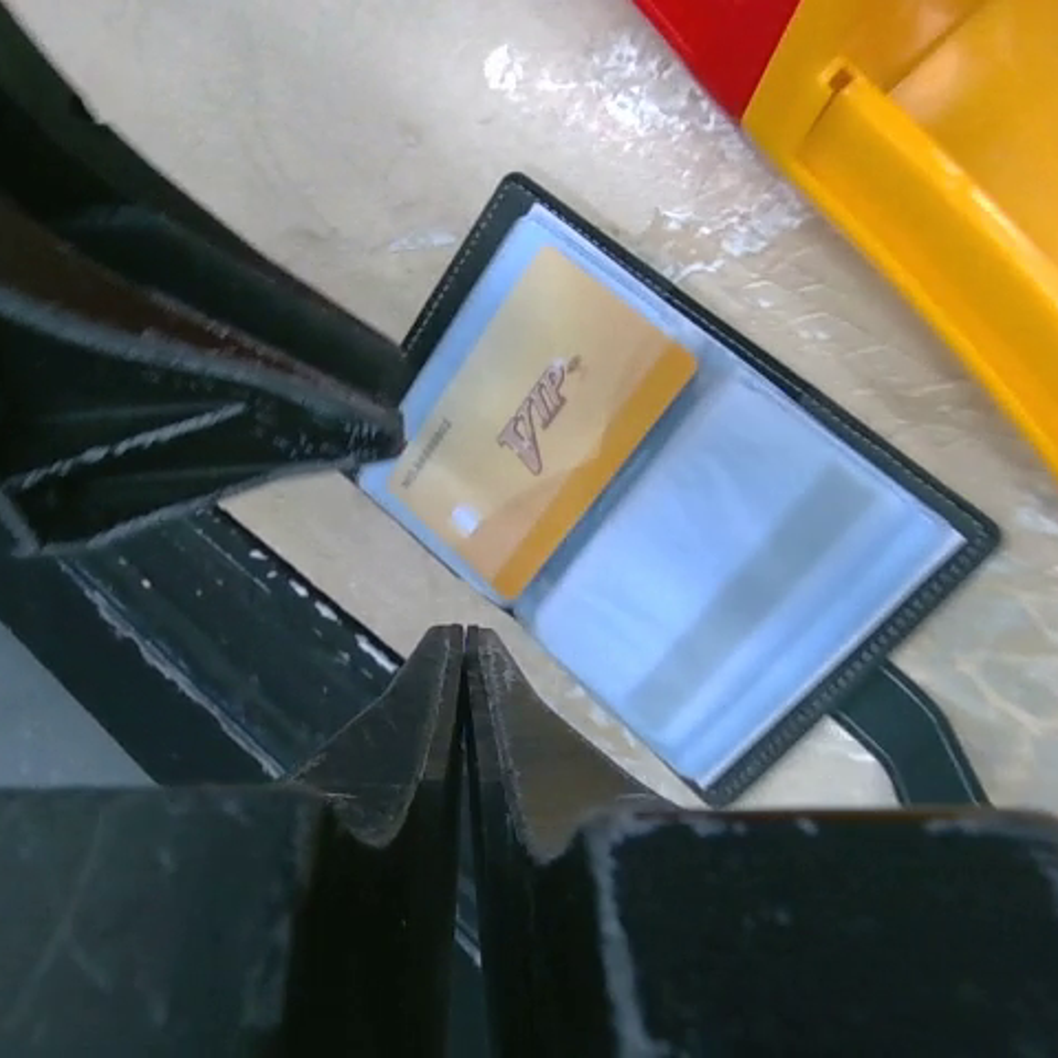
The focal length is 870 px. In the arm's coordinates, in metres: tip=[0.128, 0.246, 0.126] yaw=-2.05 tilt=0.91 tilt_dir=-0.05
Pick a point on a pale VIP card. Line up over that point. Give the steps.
Pale VIP card: pixel (567, 380)
Spot straight below the gripper: (638, 584)
Offset right in the image: about -0.019 m
Offset up in the image: about 0.057 m
Image right, in the arm's axes = (cos(yaw), sin(yaw)) = (cos(-2.05), sin(-2.05)) = (-0.461, -0.887)
Image up, in the arm's axes = (-sin(yaw), cos(yaw)) = (0.887, -0.461)
Move = offset right * image right + offset up * image up = -0.019 * (-0.461, -0.887) + 0.057 * (0.887, -0.461) = (0.059, -0.009) m
New position = tip + move = (0.128, 0.246) + (0.059, -0.009) = (0.187, 0.237) m
Length of the move = sqrt(0.059^2 + (-0.009)^2) = 0.060 m
Lined up before the move (within 0.02 m)? 0.060 >= 0.02, so no
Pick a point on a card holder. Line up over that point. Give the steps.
Card holder: pixel (724, 552)
Spot straight below the gripper: (638, 584)
Offset right in the image: about 0.023 m
Offset up in the image: about 0.010 m
Image right, in the arm's axes = (cos(yaw), sin(yaw)) = (cos(-2.05), sin(-2.05)) = (-0.461, -0.887)
Image up, in the arm's axes = (-sin(yaw), cos(yaw)) = (0.887, -0.461)
Move = offset right * image right + offset up * image up = 0.023 * (-0.461, -0.887) + 0.010 * (0.887, -0.461) = (-0.002, -0.025) m
New position = tip + move = (0.128, 0.246) + (-0.002, -0.025) = (0.126, 0.221) m
Length of the move = sqrt((-0.002)^2 + (-0.025)^2) = 0.025 m
Lined up before the move (within 0.02 m)? 0.025 >= 0.02, so no
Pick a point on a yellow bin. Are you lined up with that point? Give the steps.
Yellow bin: pixel (973, 137)
Spot straight below the gripper: (638, 584)
Offset right in the image: about 0.077 m
Offset up in the image: about 0.105 m
Image right, in the arm's axes = (cos(yaw), sin(yaw)) = (cos(-2.05), sin(-2.05)) = (-0.461, -0.887)
Image up, in the arm's axes = (-sin(yaw), cos(yaw)) = (0.887, -0.461)
Move = offset right * image right + offset up * image up = 0.077 * (-0.461, -0.887) + 0.105 * (0.887, -0.461) = (0.058, -0.117) m
New position = tip + move = (0.128, 0.246) + (0.058, -0.117) = (0.186, 0.129) m
Length of the move = sqrt(0.058^2 + (-0.117)^2) = 0.131 m
Lined up (within 0.02 m)? 0.131 >= 0.02, so no
